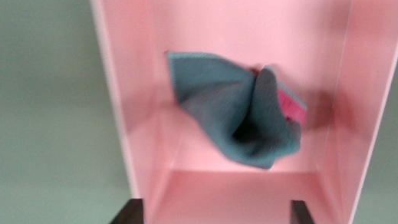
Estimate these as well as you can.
How much distance lies between the cloth @ (x=236, y=114) and the bin @ (x=112, y=71), point to point?
A. 2.6 in
B. 5.1 in
C. 1.3 in
-> B. 5.1 in
gripper aperture needed for the cloth @ (x=236, y=114)?
A. 20.3 in
B. 4.4 in
C. 9.4 in
-> B. 4.4 in
Need depth of the bin @ (x=112, y=71) from the camera.
A. 37.6 in
B. 10.0 in
C. 19.4 in
-> B. 10.0 in
